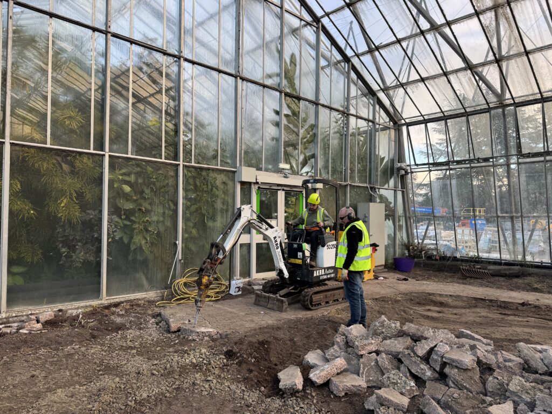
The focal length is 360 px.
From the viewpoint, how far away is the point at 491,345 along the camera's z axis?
14.4ft

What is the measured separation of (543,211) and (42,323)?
1296 centimetres

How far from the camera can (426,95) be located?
12.5 meters

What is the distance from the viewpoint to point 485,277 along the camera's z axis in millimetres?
10805

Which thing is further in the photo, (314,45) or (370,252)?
(314,45)

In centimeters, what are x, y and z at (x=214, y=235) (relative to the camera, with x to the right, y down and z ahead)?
(-144, 67, 847)

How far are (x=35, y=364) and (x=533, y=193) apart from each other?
42.4 feet

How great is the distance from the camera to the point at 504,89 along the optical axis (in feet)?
36.7

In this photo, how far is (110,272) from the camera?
22.3 feet

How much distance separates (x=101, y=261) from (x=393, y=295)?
623 centimetres

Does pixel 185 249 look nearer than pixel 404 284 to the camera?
Yes

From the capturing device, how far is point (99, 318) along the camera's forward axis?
6059mm

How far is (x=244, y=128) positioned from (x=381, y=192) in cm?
663

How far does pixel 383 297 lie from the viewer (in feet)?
26.5

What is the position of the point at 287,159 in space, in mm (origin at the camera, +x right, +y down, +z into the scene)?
(309, -1333, 10164)

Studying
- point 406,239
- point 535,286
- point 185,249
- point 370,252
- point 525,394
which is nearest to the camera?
point 525,394

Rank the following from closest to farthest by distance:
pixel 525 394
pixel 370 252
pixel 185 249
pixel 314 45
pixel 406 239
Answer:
pixel 525 394 → pixel 370 252 → pixel 185 249 → pixel 314 45 → pixel 406 239

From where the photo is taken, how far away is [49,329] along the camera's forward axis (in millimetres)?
5535

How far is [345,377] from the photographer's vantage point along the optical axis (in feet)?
12.5

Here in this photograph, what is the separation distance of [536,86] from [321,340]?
1053 cm

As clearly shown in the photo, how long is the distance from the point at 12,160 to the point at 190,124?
11.2ft

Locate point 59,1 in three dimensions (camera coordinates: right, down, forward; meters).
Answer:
(-3.85, -3.66, 6.48)

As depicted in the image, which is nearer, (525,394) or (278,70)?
(525,394)
